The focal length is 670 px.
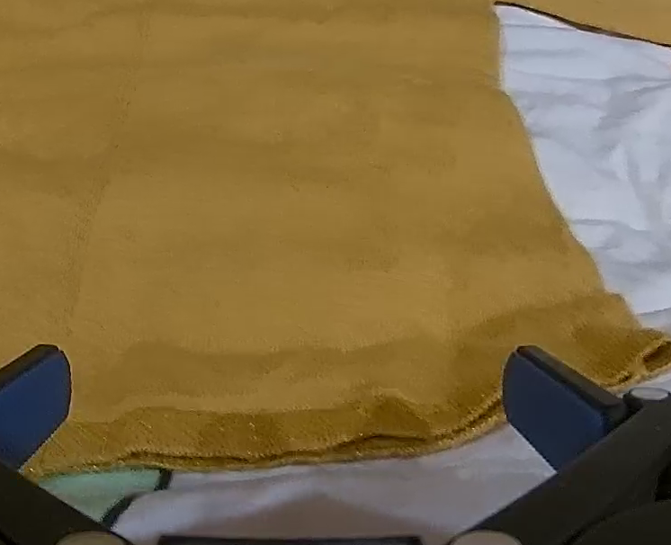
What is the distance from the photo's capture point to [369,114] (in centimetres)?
29.0

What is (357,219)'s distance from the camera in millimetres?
250

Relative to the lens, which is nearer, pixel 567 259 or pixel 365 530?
pixel 365 530

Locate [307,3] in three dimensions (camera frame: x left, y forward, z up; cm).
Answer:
(1.5, 35.5, 15.1)

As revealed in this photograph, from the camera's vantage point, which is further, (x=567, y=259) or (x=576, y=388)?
(x=567, y=259)

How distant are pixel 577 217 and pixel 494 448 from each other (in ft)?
0.452

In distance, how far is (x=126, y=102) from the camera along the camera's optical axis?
0.968 ft

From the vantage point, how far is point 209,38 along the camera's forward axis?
33.0 cm

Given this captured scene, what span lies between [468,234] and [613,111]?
0.135m

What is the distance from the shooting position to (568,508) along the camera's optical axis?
0.218 feet

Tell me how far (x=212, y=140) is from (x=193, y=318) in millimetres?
92

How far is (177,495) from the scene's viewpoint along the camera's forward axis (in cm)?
16.1

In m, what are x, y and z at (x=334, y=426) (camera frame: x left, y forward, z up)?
(0.000, 0.181, -0.042)

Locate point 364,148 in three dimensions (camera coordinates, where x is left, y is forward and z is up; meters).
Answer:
(-0.012, 0.275, 0.051)

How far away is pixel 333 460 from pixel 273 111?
0.170 metres

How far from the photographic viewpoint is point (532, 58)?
13.45 inches

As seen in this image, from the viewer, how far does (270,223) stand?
0.809 feet

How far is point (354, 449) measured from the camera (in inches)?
6.90

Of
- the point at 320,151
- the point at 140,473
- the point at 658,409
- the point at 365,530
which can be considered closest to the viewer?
the point at 658,409

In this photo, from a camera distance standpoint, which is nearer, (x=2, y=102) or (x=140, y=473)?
(x=140, y=473)

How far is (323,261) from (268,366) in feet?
0.159

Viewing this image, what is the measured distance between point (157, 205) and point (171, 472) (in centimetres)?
11.2

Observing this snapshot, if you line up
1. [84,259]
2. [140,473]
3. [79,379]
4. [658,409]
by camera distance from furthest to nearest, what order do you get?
[84,259] > [79,379] > [140,473] > [658,409]
